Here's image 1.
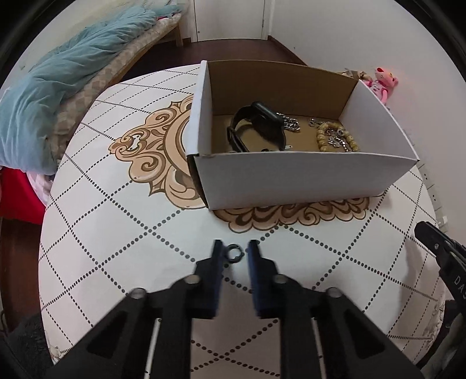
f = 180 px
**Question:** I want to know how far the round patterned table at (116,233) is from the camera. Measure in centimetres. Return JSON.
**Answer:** {"value_cm": 13.2}

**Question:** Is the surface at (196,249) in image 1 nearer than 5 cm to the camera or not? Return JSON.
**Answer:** {"value": false}

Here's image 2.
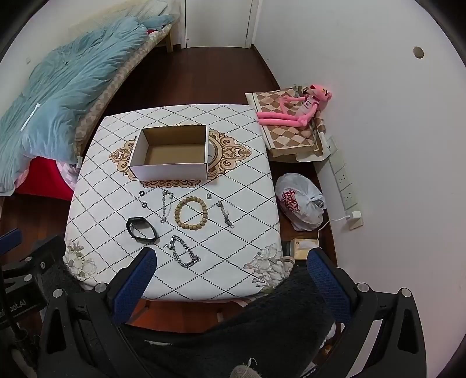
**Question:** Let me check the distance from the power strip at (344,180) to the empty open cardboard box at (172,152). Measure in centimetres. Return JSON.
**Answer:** {"value_cm": 69.8}

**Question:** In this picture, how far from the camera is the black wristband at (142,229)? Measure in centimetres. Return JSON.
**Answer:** {"value_cm": 36.8}

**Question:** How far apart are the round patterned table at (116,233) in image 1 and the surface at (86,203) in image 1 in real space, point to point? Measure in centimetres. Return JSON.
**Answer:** {"value_cm": 6.0}

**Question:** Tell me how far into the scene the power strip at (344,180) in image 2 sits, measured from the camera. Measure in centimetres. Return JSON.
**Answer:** {"value_cm": 68.2}

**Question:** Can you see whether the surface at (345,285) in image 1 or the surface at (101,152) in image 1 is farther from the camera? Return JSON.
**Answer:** {"value": "surface at (101,152) in image 1"}

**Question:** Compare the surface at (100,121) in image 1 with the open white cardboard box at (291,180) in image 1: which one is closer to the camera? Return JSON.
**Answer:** {"value": "open white cardboard box at (291,180) in image 1"}

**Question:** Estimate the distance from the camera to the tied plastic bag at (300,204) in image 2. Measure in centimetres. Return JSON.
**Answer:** {"value_cm": 72.3}

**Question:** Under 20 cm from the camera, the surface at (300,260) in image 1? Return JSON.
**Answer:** {"value": true}

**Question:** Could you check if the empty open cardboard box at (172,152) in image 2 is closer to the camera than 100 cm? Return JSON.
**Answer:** {"value": true}

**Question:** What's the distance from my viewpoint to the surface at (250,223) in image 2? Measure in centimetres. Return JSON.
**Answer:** {"value_cm": 39.7}

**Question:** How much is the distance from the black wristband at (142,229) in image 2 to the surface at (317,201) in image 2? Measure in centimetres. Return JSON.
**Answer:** {"value_cm": 69.7}

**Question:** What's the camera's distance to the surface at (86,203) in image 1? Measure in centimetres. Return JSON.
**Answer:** {"value_cm": 14.3}

